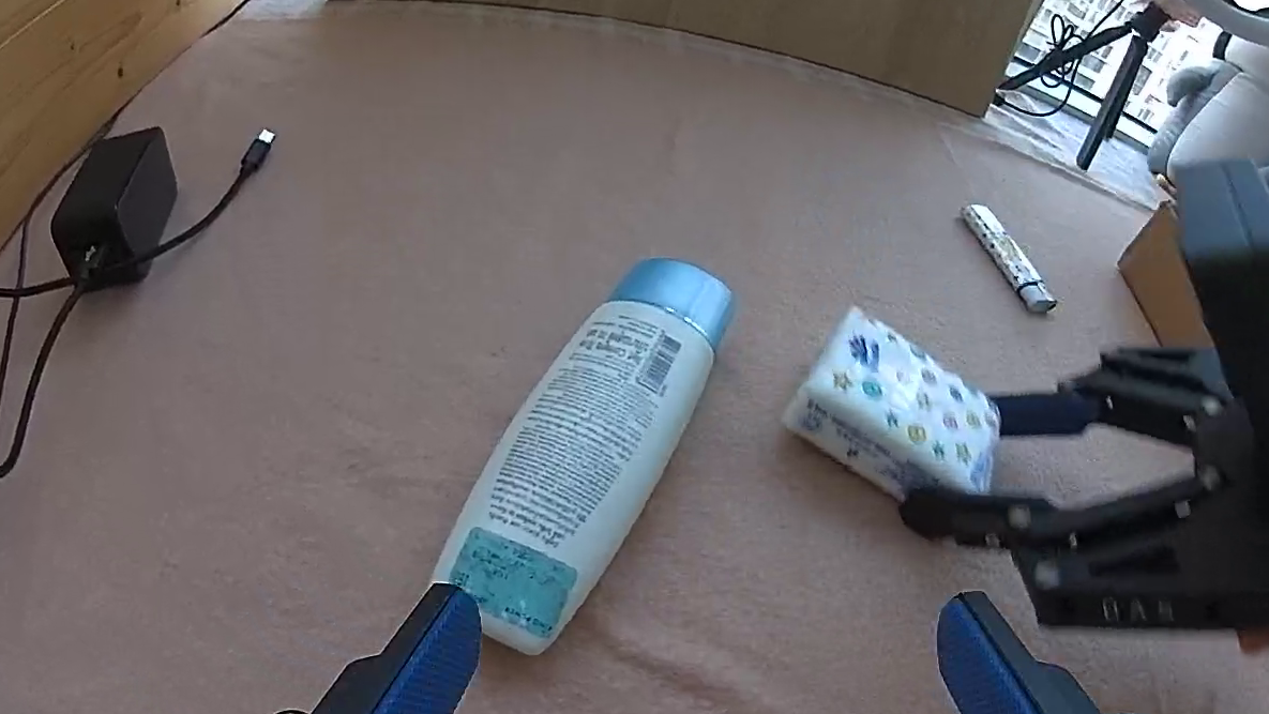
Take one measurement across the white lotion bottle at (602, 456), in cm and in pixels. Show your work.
Real span ≈ 4.6 cm
Edge pixels: (520, 407), (653, 487)
Apparent span = √((653 - 520)² + (487 - 407)²) = 155 px
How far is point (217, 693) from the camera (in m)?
0.131
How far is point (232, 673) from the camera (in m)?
0.136
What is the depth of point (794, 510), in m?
0.219
